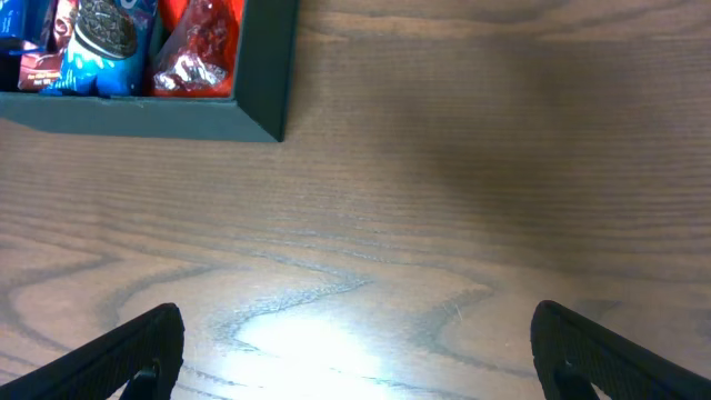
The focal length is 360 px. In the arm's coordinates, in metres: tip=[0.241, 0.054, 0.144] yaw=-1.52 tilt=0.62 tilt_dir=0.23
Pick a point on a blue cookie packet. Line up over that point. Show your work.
Blue cookie packet: pixel (107, 48)
Going straight down, the gripper lands at: (381, 289)
Error right in the image ≈ -0.161 m
Error up in the image ≈ 0.144 m
Image right, in the arm's axes = (cos(yaw), sin(yaw)) = (cos(-1.52), sin(-1.52)) = (0.051, -0.999)
Image up, in the arm's axes = (-sin(yaw), cos(yaw)) = (0.999, 0.051)
Move = error right * image right + error up * image up = -0.161 * (0.051, -0.999) + 0.144 * (0.999, 0.051) = (0.136, 0.168) m
Target = tip + move = (0.241, 0.054) + (0.136, 0.168) = (0.377, 0.222) m
Distance to move = sqrt(0.136^2 + 0.168^2) = 0.216 m
Already lined up (within 0.02 m)? 0.216 >= 0.02, so no
